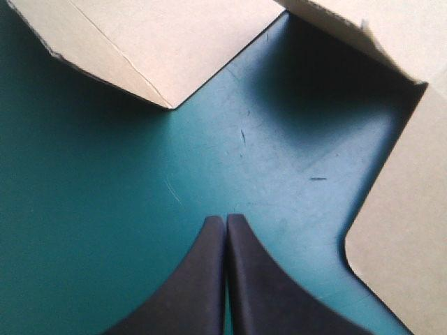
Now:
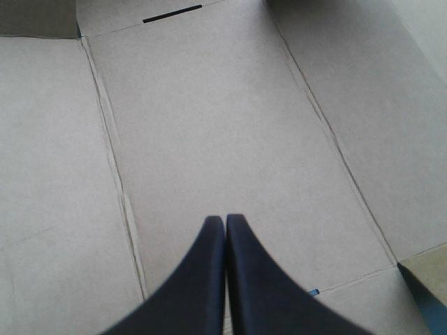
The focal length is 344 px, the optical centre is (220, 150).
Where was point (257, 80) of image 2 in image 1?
out of view
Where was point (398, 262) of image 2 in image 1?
out of view
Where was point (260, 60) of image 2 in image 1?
out of view
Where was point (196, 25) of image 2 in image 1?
out of view
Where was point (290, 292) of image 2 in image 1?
on the gripper
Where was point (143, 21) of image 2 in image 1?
out of view
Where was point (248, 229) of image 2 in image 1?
on the gripper
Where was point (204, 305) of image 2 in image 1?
on the gripper
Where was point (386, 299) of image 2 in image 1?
out of view
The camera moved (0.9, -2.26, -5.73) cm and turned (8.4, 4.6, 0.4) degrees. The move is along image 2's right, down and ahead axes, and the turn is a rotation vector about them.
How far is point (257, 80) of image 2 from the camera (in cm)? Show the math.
Match in image 1: out of view, so can't triangulate
Depth ≈ 31.0 cm
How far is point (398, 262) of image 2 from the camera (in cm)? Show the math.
Match in image 1: out of view, so can't triangulate
Depth ≈ 25.1 cm
